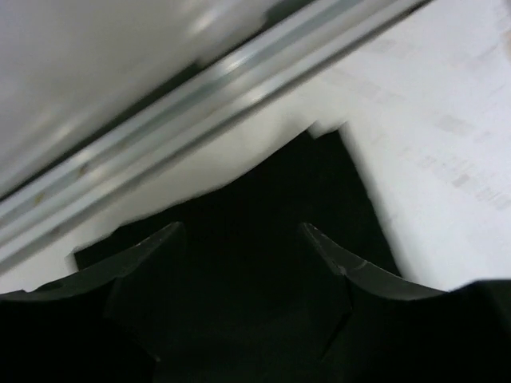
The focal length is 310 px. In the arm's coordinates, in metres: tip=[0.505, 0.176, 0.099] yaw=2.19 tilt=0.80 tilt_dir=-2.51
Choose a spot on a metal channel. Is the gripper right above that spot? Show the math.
Metal channel: pixel (110, 167)
Going straight down, the gripper lands at: (250, 208)
Gap right in the image: about -0.113 m
Gap up in the image: about 0.030 m
Image right, in the arm's axes = (cos(yaw), sin(yaw)) = (cos(2.19), sin(2.19)) = (-0.580, 0.814)
Image up, in the arm's axes = (-sin(yaw), cos(yaw)) = (-0.814, -0.580)
Move = gap right * image right + gap up * image up = -0.113 * (-0.580, 0.814) + 0.030 * (-0.814, -0.580) = (0.041, -0.109) m
Goal = tip + move = (0.505, 0.176) + (0.041, -0.109) = (0.546, 0.067) m
Distance to move = sqrt(0.041^2 + (-0.109)^2) = 0.116 m
Lined up (within 0.02 m)? 0.116 >= 0.02, so no
